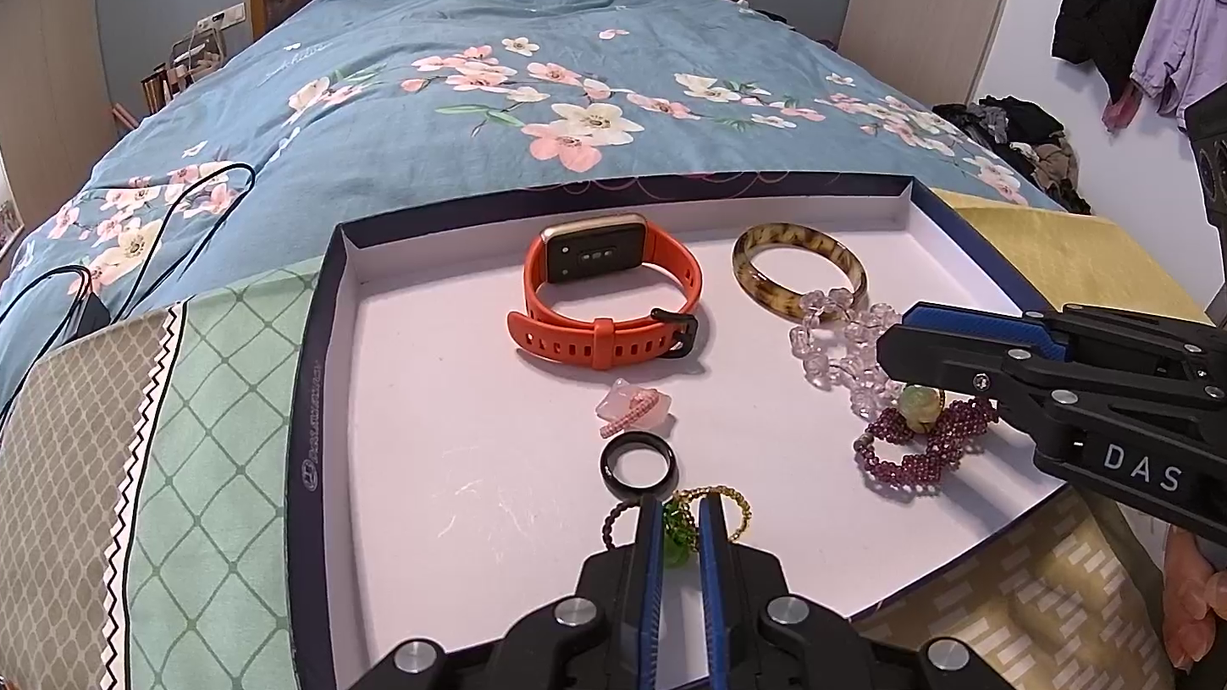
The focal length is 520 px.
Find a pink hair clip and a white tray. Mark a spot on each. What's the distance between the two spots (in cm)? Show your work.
Pink hair clip: pixel (634, 408), depth: about 16.1 cm
White tray: pixel (467, 475), depth: about 14.3 cm
Difference across the image: about 5.2 cm
Depth difference = 16.1 - 14.3 = 1.8 cm
Total distance = sqrt(difference across the image^2 + depth difference^2) = sqrt(5.2^2 + 1.8^2) = 5.5 cm
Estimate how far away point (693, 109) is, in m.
0.590
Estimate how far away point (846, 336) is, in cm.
20.1
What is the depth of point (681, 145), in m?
0.464
